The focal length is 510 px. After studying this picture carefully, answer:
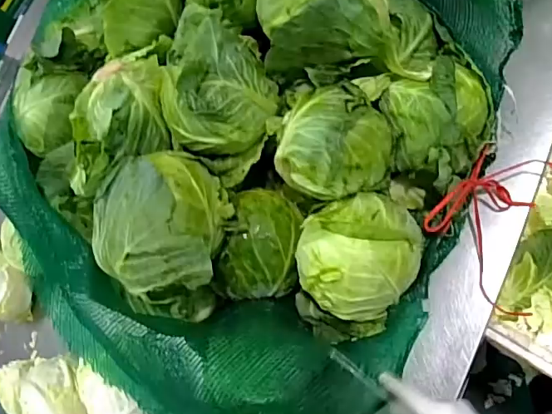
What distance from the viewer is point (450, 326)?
55.2 cm

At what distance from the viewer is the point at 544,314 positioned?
861 mm

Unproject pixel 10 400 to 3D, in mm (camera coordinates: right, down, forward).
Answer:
(-461, 287, 719)

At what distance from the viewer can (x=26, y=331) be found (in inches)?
33.85

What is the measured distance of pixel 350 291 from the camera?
49.2 centimetres

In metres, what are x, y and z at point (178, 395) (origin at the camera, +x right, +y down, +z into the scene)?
(-0.103, 0.178, 0.472)

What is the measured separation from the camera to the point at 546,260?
0.877m

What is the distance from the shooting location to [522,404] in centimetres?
111.2

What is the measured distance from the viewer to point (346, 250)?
1.570ft

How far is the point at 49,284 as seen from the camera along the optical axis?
560mm

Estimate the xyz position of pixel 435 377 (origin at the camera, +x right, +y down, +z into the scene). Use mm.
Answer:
(176, 194, 535)

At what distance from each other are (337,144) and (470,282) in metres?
0.231

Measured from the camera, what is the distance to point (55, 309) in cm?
56.0
